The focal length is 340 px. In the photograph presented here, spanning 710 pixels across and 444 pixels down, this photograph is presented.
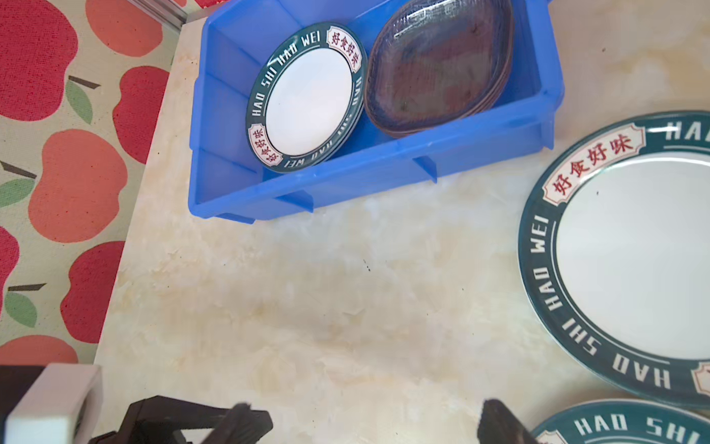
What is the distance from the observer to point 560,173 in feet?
0.863

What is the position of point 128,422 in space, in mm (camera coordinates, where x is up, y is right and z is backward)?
(-115, -138, -211)

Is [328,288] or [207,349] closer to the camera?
[328,288]

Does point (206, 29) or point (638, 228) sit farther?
point (206, 29)

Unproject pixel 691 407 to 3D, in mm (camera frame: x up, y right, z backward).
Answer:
(-105, 203, -198)

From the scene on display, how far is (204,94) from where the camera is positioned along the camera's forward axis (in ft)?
1.341

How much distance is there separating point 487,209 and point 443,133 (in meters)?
0.102

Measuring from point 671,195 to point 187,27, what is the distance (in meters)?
0.771

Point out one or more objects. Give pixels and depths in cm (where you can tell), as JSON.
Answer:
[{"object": "green-rimmed plate", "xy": [305, 97], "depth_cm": 42.8}, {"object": "blue plastic bin", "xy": [348, 181]}]

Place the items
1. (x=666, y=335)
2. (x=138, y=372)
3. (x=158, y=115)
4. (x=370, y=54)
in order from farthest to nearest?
(x=158, y=115), (x=138, y=372), (x=370, y=54), (x=666, y=335)

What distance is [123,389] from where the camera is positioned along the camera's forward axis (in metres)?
0.547

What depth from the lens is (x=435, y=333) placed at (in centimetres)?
30.6

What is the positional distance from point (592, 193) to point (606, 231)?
28mm

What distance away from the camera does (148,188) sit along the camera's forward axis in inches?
24.79

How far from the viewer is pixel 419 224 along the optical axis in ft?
1.099

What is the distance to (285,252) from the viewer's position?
0.419 metres

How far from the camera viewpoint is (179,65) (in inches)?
25.92

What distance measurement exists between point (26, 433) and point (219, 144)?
0.326 meters
